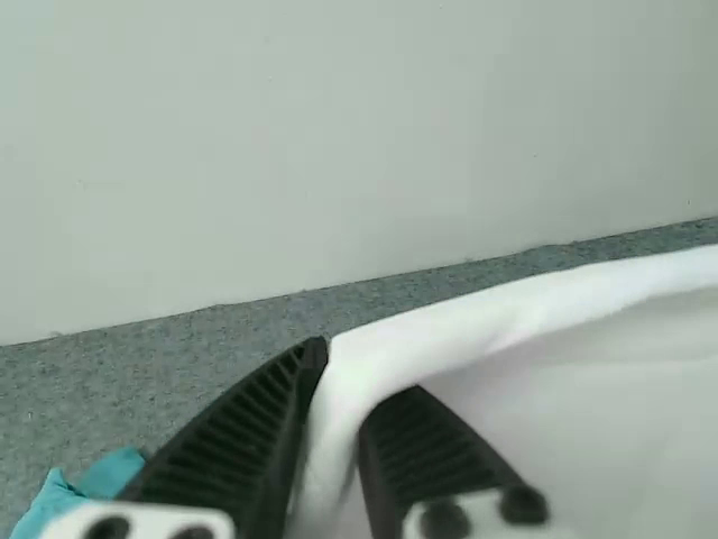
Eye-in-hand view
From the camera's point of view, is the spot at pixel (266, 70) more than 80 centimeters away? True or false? False
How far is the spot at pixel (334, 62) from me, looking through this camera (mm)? 487 millimeters
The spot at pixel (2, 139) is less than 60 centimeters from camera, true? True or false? True
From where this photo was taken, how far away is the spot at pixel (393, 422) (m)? 0.106 meters
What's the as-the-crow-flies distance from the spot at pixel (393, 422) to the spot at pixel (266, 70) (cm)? 44.4 centimeters
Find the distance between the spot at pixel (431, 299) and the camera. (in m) 0.598 meters
